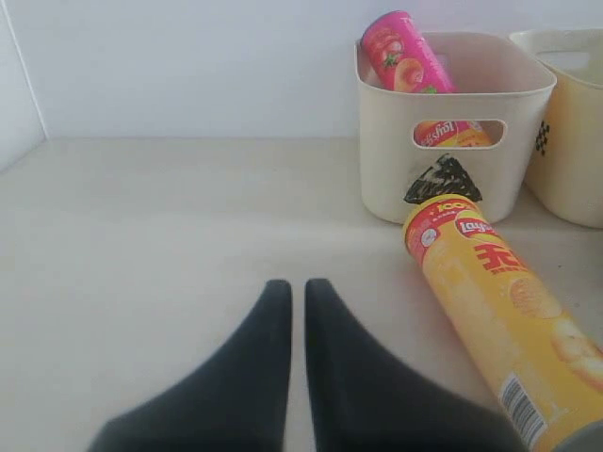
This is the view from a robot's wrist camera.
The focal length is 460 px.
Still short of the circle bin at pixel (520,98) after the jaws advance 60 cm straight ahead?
no

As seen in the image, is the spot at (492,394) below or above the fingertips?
In the image, the spot at (492,394) is below the fingertips.

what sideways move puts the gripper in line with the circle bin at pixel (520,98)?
Measured left/right from the fingertips, the circle bin at pixel (520,98) sits 6.9 in to the right.

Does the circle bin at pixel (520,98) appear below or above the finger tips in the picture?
In the picture, the circle bin at pixel (520,98) is above the finger tips.

